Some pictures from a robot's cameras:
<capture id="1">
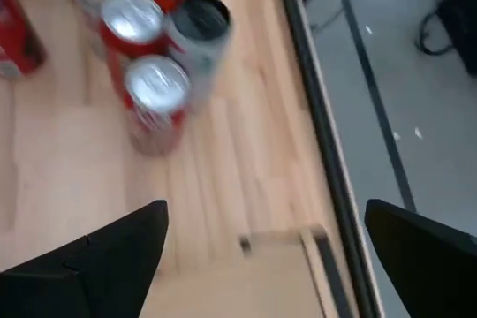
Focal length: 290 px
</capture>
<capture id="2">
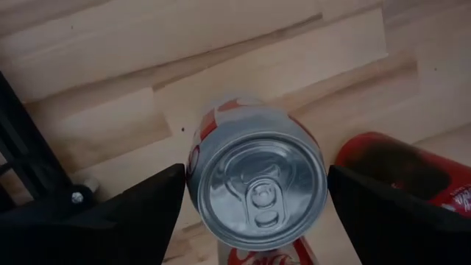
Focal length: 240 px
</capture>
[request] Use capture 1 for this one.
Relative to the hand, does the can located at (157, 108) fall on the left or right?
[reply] left
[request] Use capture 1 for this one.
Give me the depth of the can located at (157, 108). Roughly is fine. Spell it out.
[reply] twenty-five centimetres
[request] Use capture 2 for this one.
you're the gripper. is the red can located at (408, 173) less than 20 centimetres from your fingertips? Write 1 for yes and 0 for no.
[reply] 1
